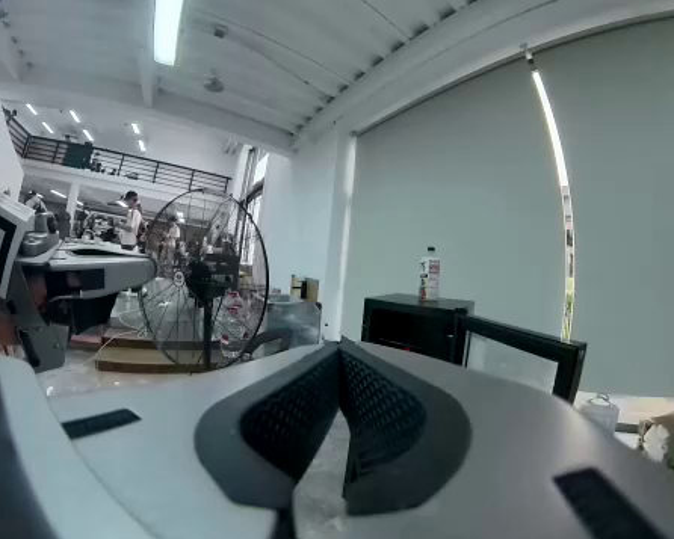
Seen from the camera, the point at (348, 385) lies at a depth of 10.4 cm.
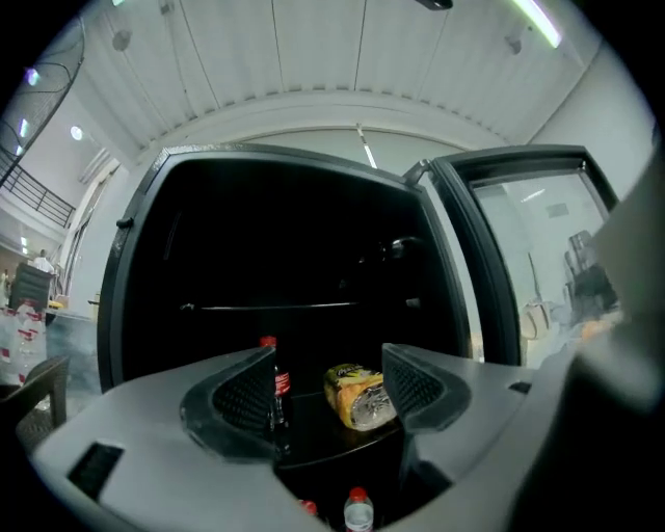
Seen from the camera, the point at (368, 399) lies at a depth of 18.3 cm.
